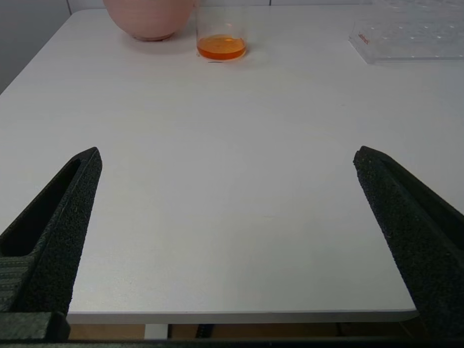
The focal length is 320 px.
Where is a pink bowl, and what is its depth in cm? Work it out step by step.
Location: (149, 18)
Opposite edges: (110, 15), (190, 15)
Size in pixels = 190 - 110 = 80 px
Real size ≈ 12.0 cm
Distance = focal length · real size / size in pixels = 320 · 12.0 / 80 = 48.0 cm
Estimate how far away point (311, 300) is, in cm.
21.5
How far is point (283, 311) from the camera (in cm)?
21.0
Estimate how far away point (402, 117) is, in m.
0.353
